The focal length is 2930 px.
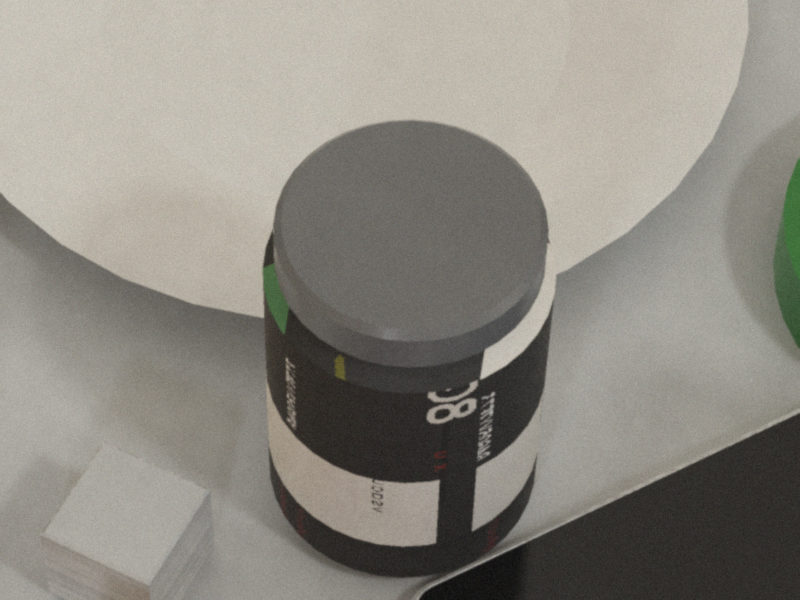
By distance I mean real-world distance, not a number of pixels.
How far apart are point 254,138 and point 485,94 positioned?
0.071 metres

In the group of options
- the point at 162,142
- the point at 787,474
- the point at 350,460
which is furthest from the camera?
the point at 162,142

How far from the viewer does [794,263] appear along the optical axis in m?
0.818

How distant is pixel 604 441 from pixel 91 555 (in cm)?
15.1

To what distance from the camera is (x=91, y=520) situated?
75.7 centimetres

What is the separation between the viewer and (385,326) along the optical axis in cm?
69.2

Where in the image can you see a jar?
(406, 346)

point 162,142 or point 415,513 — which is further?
point 162,142

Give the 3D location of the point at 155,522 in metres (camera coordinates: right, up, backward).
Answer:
(-0.063, -0.057, -0.757)

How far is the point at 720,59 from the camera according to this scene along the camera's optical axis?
0.867 metres

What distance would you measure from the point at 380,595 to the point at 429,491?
5.1 centimetres

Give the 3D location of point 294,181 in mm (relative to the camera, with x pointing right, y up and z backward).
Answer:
(-26, 29, -716)

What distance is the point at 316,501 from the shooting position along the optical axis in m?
0.762

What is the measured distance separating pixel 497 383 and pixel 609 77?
186 millimetres

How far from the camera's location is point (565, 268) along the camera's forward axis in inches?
32.33

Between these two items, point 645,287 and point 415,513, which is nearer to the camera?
point 415,513

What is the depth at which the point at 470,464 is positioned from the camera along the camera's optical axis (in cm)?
73.9

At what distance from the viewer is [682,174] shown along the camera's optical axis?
0.841 metres
